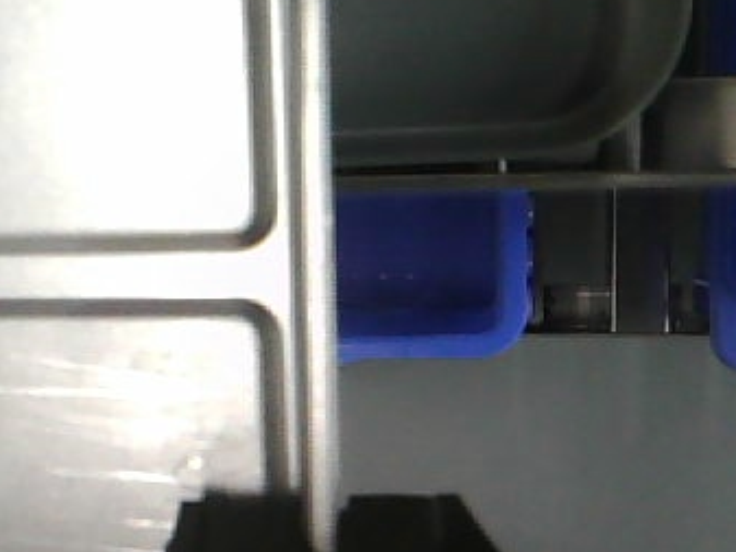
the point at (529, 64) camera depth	26.8 centimetres
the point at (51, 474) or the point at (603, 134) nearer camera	the point at (51, 474)
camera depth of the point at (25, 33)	14.7 centimetres
